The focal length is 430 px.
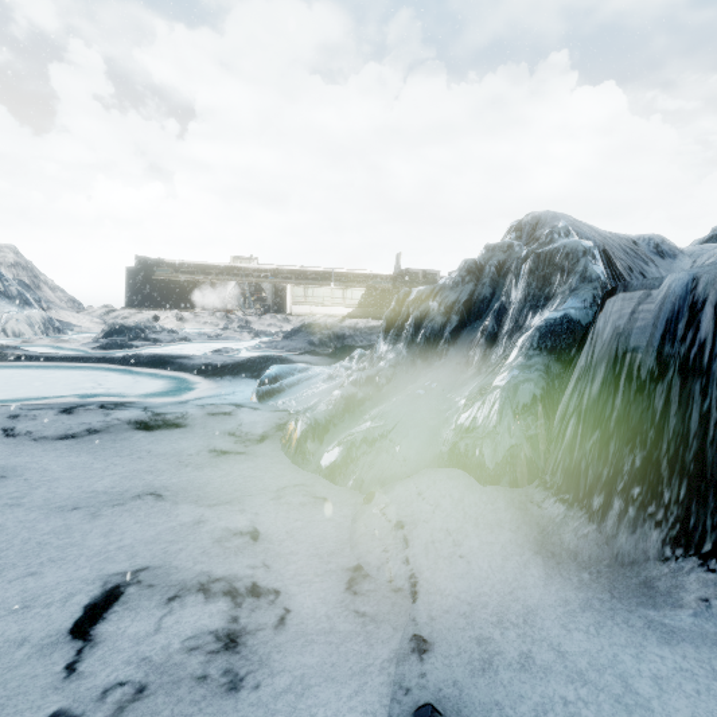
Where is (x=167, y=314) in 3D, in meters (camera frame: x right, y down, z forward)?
(-14.92, -3.59, 34.86)

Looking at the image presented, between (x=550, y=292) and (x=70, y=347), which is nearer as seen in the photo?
(x=550, y=292)

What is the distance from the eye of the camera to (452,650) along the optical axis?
11.1ft

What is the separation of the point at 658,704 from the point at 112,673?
353 cm

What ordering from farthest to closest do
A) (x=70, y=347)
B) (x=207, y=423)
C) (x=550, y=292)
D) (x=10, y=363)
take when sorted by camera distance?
(x=70, y=347) > (x=10, y=363) > (x=207, y=423) > (x=550, y=292)

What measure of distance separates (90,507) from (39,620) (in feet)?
7.23

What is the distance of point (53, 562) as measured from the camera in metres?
4.69

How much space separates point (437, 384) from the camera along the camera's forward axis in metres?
7.21

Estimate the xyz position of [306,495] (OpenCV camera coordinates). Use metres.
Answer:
(-0.73, 1.96, 6.37)

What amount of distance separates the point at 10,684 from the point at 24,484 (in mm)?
4141

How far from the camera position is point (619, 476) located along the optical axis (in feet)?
13.2

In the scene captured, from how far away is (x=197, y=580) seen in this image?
14.0 feet

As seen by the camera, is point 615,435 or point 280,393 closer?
point 615,435

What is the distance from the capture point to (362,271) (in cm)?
4308

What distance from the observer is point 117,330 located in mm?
24485

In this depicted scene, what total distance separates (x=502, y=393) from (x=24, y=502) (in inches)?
250

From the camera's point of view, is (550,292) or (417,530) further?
(550,292)

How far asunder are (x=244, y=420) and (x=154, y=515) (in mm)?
3818

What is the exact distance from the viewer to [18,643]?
3.60m

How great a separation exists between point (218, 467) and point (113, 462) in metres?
1.73

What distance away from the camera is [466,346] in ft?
25.1

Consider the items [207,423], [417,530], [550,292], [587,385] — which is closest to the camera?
[587,385]

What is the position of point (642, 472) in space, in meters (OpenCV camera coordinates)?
(2.60, 1.04, 3.83)
